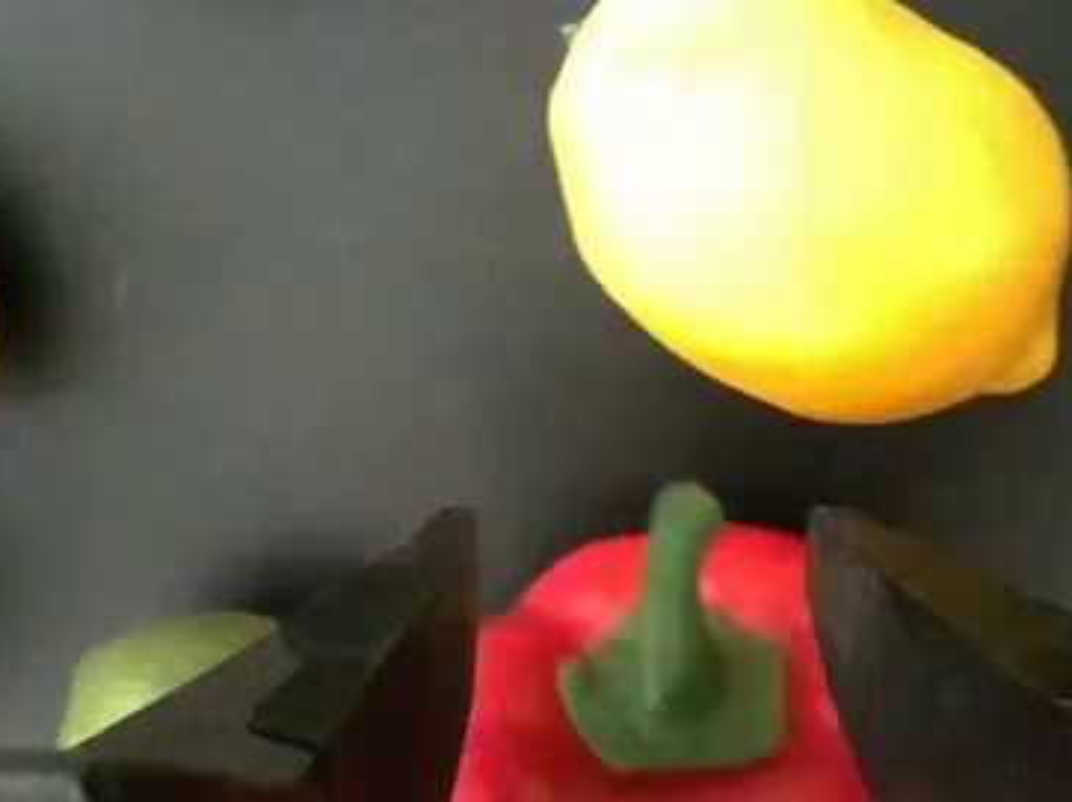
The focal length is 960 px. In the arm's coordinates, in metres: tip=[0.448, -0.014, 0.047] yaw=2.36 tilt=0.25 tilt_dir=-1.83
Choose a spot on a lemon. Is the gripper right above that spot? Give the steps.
Lemon: pixel (812, 158)
Going straight down, the gripper lands at: (650, 567)
Offset right in the image ≈ 0.016 m
Offset up in the image ≈ 0.045 m
Image right, in the arm's axes = (cos(yaw), sin(yaw)) = (cos(2.36), sin(2.36)) = (-0.710, 0.704)
Image up, in the arm's axes = (-sin(yaw), cos(yaw)) = (-0.704, -0.710)
Move = offset right × image right + offset up × image up = 0.016 × (-0.710, 0.704) + 0.045 × (-0.704, -0.710) = (-0.043, -0.021) m
Target = tip + move = (0.448, -0.014) + (-0.043, -0.021) = (0.405, -0.035) m
Length of the move = √((-0.043)² + (-0.021)²) = 0.048 m
Lined up (within 0.02 m)? 0.048 ≥ 0.02, so no
